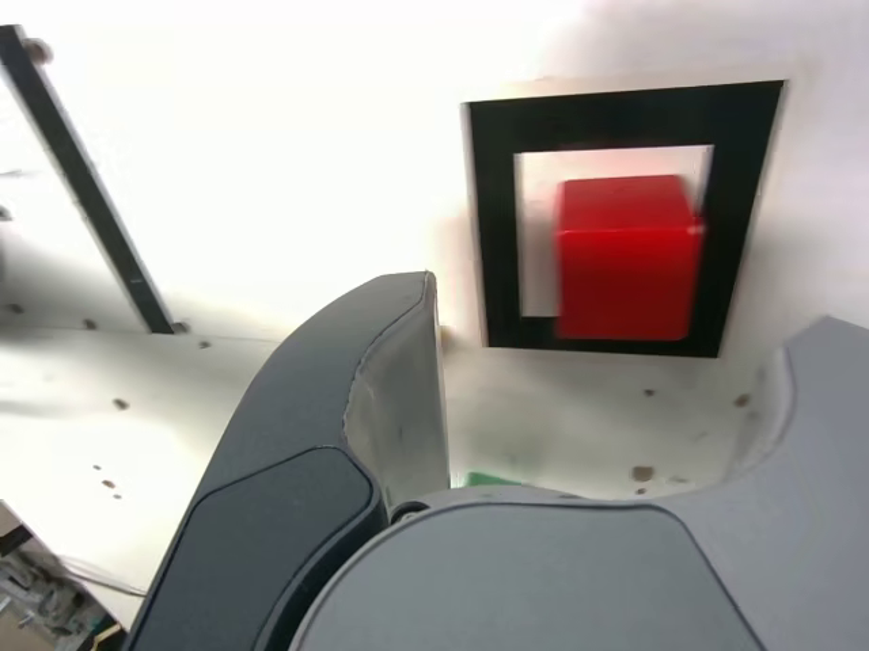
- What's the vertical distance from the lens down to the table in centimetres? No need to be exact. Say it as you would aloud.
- Nineteen centimetres
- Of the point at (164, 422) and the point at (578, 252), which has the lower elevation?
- The point at (164, 422)
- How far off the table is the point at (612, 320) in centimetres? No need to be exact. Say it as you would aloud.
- Four centimetres
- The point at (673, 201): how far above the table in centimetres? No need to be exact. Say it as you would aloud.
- Two centimetres
